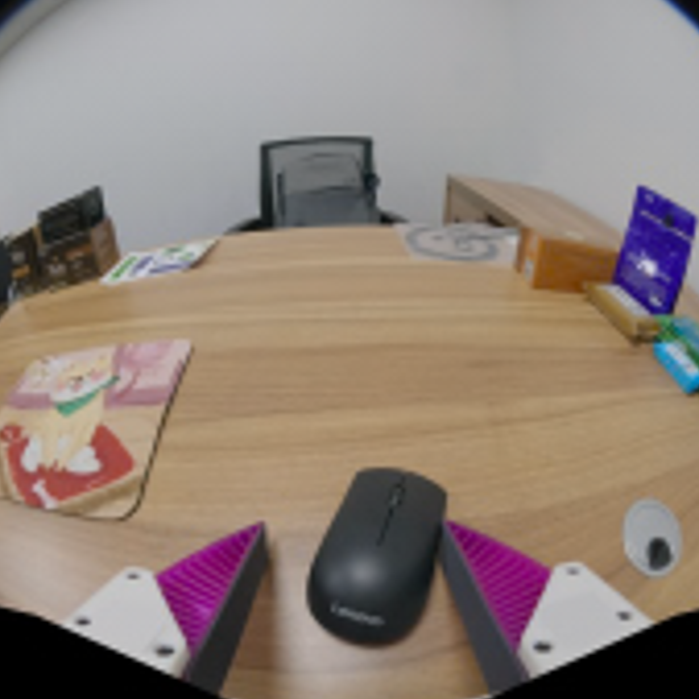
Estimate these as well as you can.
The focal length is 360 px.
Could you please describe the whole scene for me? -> A wood-grain desk stands in a room with plain pale walls, with a dark mesh-backed chair on its far side. A computer mouse sits between the gripper's fingers, and a mat with a cartoon animal lies to the left. Boxes and papers are set around the edges of the desk.
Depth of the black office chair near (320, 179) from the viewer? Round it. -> About 1.14 m
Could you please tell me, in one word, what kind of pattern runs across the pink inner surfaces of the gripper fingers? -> Ridges
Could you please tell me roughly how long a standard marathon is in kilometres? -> About 42 kilometres
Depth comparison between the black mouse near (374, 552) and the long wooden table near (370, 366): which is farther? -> The long wooden table
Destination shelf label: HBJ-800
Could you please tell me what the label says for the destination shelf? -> HBJ-800
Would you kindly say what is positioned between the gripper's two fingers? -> A dark computer mouse
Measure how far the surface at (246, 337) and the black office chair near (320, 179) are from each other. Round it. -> About 0.97 m
